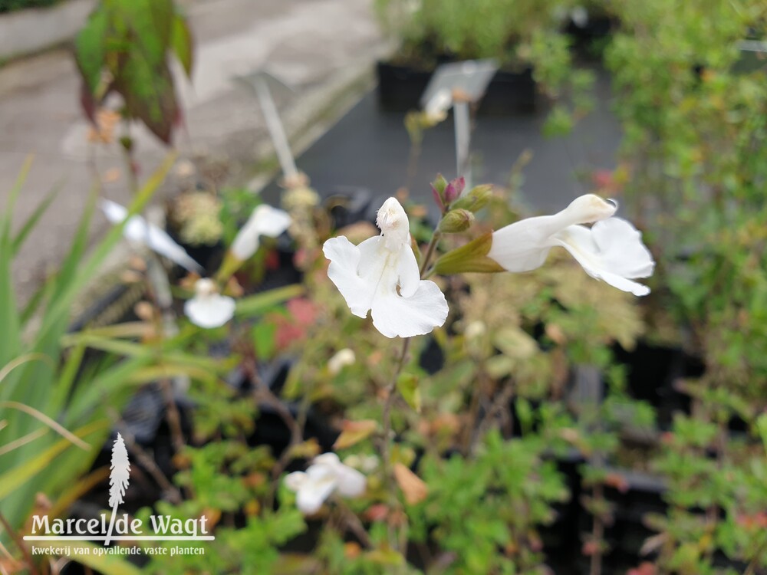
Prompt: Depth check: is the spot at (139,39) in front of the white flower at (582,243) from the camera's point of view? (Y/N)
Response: N

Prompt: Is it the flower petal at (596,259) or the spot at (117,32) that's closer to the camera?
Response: the flower petal at (596,259)

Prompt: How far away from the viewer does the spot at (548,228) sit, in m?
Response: 0.137 m

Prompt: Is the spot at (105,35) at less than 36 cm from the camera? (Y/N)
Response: Y

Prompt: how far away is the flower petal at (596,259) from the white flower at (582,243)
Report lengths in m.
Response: 0.004 m

